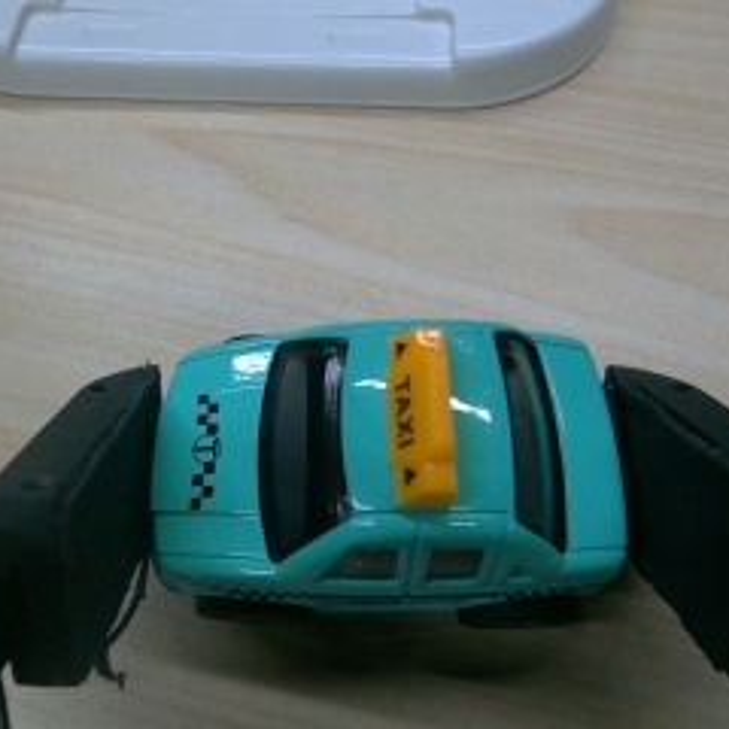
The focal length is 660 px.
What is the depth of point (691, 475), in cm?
7.3
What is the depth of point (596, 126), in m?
0.14
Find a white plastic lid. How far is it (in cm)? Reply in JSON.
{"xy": [284, 53], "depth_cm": 13.8}
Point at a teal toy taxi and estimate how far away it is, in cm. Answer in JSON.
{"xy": [390, 463], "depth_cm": 7.4}
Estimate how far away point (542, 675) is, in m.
0.09
